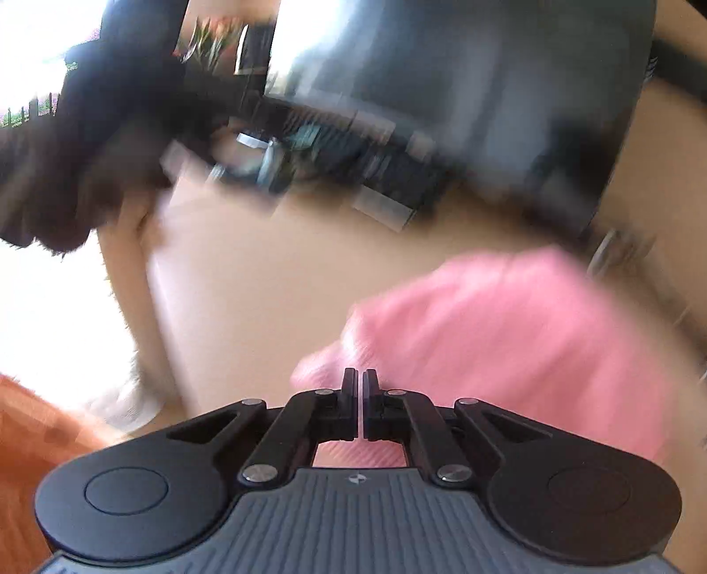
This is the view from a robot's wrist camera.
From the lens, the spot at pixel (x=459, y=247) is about 37.8 centimetres away.
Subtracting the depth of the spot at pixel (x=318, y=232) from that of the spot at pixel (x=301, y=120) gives 17.6 centimetres.
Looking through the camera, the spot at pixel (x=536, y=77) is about 23.6 centimetres away.
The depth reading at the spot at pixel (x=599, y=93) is 19.3 centimetres.
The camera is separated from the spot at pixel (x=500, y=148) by 30.5 centimetres.
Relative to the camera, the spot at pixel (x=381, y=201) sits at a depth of 39.6 centimetres.
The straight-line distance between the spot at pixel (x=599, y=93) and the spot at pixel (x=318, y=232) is 34.0 centimetres.
